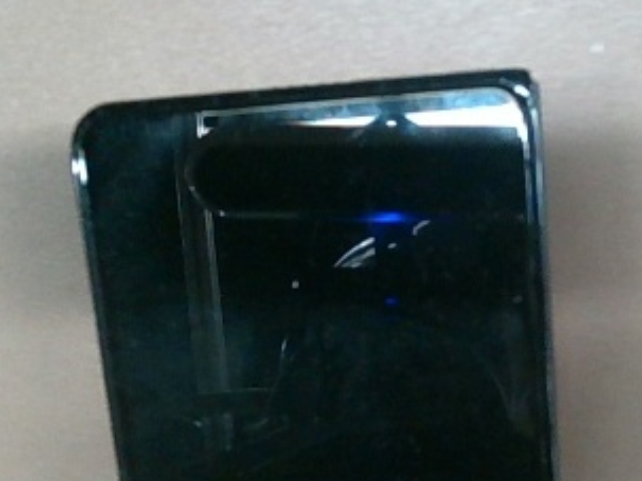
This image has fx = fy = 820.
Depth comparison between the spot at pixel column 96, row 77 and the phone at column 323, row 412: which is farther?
Of the pair the spot at pixel column 96, row 77 and the phone at column 323, row 412, the one farther out is the spot at pixel column 96, row 77.
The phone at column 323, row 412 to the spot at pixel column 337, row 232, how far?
The 3D distance between the phone at column 323, row 412 and the spot at pixel column 337, row 232 comes to 2.8 centimeters.
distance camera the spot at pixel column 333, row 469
Along the camera's viewing axis, the spot at pixel column 333, row 469 is 12.5 centimeters out.
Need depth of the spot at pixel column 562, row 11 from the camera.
Seen from the camera, the spot at pixel column 562, row 11 lies at a depth of 13.5 centimeters.
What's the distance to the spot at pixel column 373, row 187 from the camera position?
From the viewpoint of this photo, the spot at pixel column 373, row 187 is 11.7 centimeters away.
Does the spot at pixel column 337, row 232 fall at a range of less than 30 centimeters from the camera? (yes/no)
Yes
